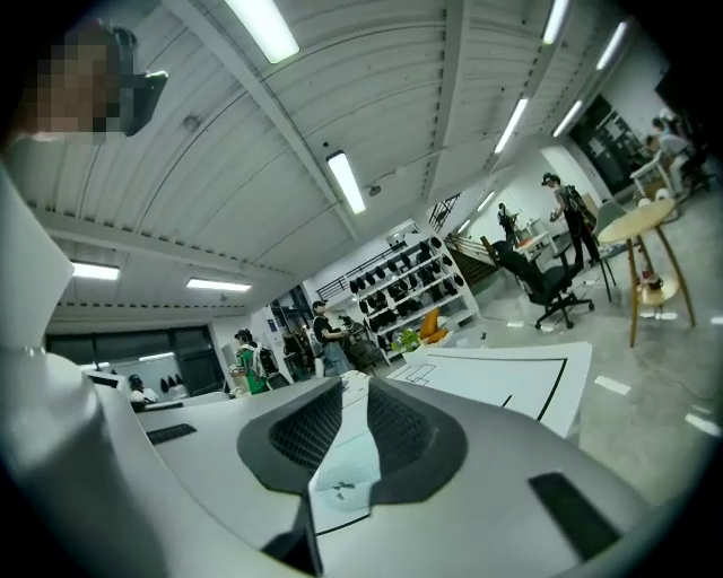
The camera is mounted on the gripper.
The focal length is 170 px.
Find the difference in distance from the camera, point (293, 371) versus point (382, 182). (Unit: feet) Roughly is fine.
Approximately 6 ft.

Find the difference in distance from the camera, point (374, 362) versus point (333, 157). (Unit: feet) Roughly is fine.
Approximately 6 ft.

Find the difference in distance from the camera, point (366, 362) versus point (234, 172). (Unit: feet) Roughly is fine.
Approximately 6 ft.

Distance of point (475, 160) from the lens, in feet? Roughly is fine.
Approximately 9 ft.

